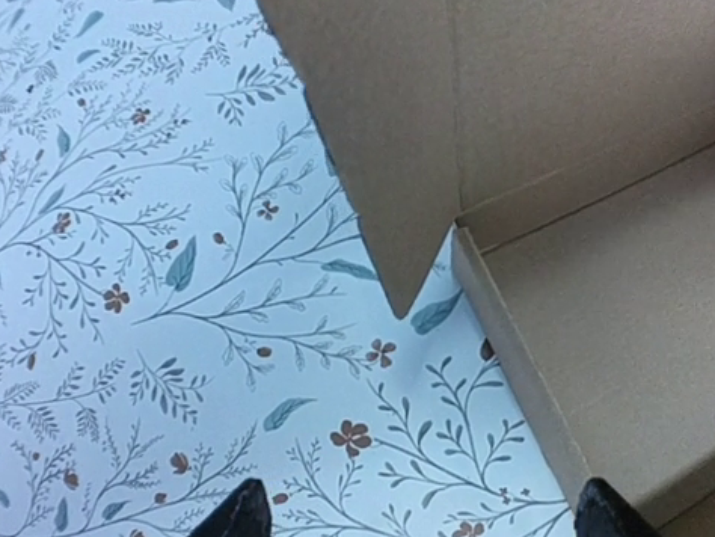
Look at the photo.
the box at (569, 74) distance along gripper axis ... 4.2 inches
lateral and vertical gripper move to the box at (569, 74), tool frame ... right: 1.9 inches, up: 2.8 inches
